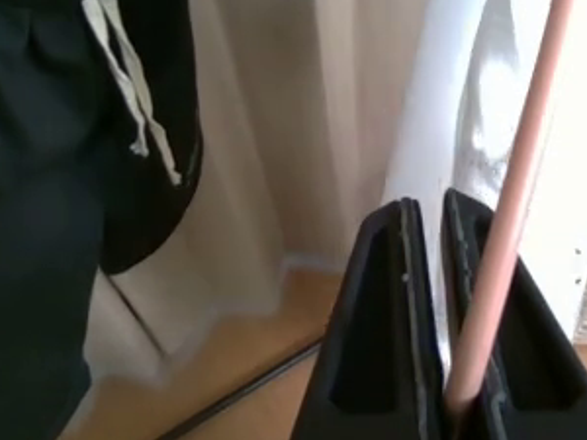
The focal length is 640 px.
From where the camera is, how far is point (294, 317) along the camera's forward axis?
1.338 meters

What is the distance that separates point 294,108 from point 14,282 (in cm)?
63.9

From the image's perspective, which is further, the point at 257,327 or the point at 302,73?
the point at 257,327

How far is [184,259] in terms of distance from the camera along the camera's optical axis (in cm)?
115.3

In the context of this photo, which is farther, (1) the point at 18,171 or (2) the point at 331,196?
(2) the point at 331,196

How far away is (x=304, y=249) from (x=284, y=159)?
0.291 metres

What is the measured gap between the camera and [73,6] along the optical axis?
0.420 m

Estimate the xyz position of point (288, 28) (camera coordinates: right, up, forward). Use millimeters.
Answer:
(-4, 262, 897)

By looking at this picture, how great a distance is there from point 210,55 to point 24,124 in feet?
1.653

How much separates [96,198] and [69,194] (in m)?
0.049

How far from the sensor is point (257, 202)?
3.771 ft

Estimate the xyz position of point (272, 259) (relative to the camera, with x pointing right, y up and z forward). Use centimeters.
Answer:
(-3.7, -7.8, 128.2)

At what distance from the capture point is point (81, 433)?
1245 mm

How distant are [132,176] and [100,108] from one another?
0.093 meters

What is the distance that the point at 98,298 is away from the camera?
3.253 ft

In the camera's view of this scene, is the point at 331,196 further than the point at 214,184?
Yes

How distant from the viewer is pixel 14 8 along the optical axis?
39.1cm

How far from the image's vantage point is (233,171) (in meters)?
1.034

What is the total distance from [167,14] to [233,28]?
388mm

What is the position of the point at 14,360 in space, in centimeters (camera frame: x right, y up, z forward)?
(-19.3, -9.9, 47.2)

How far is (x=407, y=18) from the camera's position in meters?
1.019

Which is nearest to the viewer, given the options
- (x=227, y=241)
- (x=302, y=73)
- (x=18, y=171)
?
(x=18, y=171)

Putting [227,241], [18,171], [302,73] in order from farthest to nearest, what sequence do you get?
1. [227,241]
2. [302,73]
3. [18,171]
